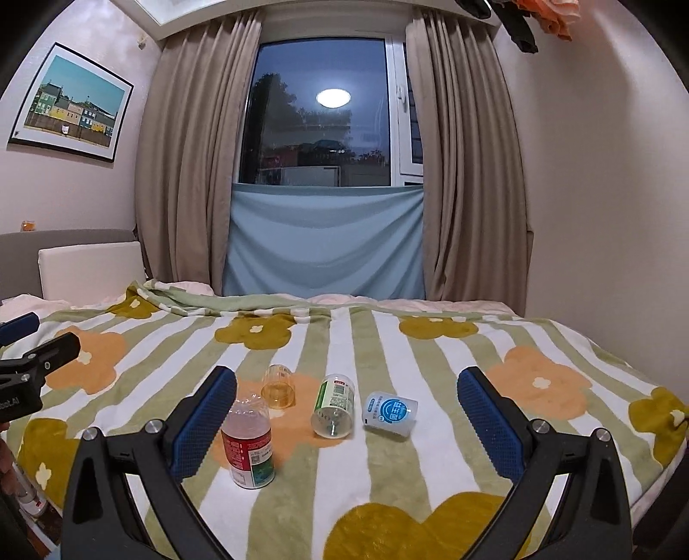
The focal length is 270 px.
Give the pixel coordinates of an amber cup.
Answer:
[279, 387]

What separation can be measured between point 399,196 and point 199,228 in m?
1.033

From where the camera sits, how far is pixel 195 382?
1.618 feet

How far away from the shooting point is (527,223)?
1.126m

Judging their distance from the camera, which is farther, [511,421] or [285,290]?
[285,290]

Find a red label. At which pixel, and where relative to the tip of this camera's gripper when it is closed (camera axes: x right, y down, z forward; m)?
[249,446], offset (-0.108, 0.133, 0.119)

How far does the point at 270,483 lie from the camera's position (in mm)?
268

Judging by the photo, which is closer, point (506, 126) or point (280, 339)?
point (280, 339)

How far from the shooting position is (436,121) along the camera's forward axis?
1.068 metres

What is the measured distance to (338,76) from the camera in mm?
1227

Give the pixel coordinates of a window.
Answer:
[321, 116]

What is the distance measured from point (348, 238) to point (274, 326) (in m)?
0.711

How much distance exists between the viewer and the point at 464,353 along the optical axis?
61.1cm

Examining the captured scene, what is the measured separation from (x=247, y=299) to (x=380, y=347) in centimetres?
55.6

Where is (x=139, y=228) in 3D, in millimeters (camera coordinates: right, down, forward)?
(-1120, -359, 1101)

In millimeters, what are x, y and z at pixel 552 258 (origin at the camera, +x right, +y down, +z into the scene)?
(964, -167, 952)

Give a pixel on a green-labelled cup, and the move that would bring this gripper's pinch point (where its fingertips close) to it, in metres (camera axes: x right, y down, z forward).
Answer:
[334, 406], offset (-0.016, 0.125, 0.233)

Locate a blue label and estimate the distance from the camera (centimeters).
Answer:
(390, 414), 36.8 centimeters

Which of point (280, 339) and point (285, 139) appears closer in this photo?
point (280, 339)

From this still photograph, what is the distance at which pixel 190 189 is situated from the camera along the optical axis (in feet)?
3.515

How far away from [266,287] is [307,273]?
9.30 inches

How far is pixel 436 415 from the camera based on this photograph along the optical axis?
415 mm
